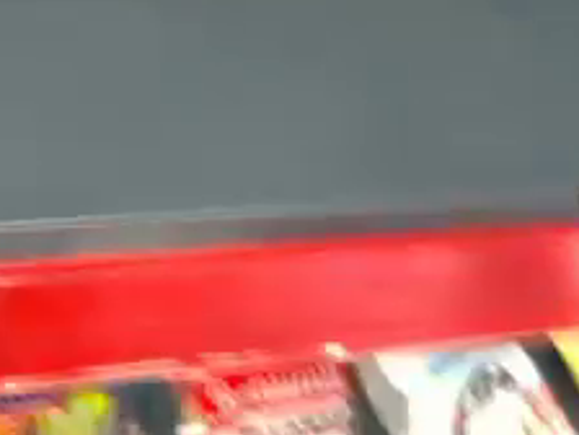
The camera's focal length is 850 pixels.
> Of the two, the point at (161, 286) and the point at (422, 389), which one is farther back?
The point at (422, 389).
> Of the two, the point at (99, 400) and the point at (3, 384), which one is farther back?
The point at (99, 400).
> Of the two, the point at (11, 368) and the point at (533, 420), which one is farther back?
The point at (533, 420).
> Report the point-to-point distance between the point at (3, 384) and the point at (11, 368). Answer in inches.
0.2 inches.
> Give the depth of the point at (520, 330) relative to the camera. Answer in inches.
10.0 inches.
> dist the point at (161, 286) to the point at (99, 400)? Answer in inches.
13.8 inches.
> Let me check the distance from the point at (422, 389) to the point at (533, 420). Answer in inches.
3.1 inches.
